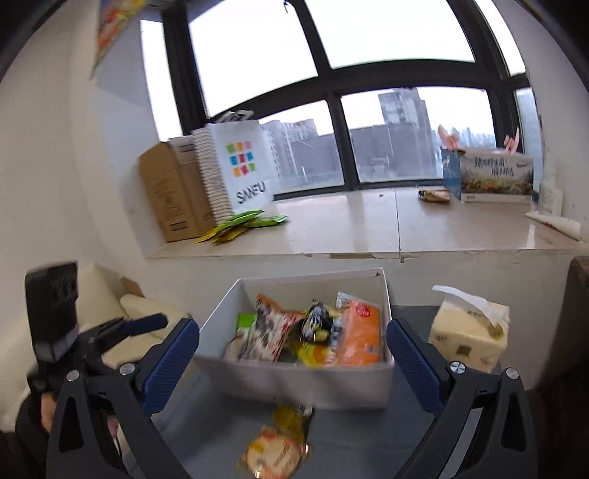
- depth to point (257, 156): 93 cm.
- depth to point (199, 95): 93 cm.
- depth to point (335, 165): 91 cm.
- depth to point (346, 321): 32 cm.
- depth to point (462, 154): 46 cm.
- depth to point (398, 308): 44 cm.
